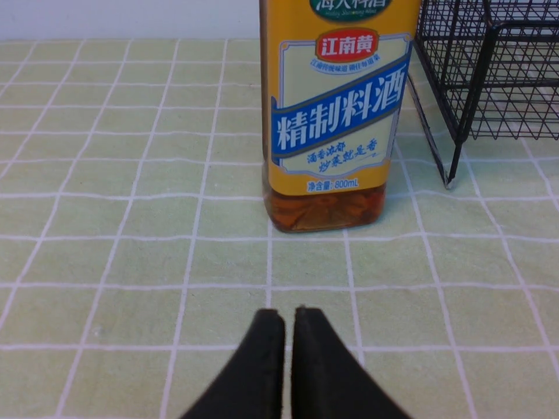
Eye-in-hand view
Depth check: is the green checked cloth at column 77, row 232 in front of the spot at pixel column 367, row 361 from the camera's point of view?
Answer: no
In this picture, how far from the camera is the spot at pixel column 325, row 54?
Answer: about 0.248 meters
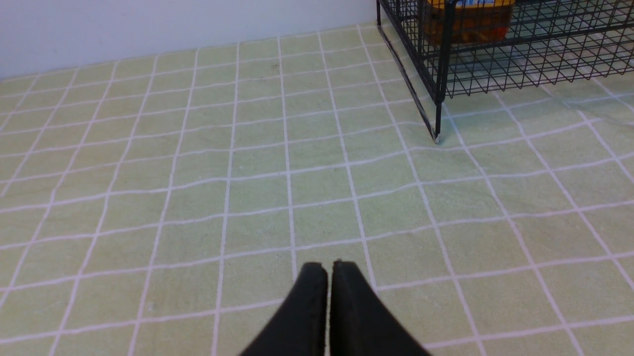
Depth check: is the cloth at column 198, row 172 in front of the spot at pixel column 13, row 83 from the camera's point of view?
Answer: yes
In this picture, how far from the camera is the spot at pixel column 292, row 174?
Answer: about 0.352 meters
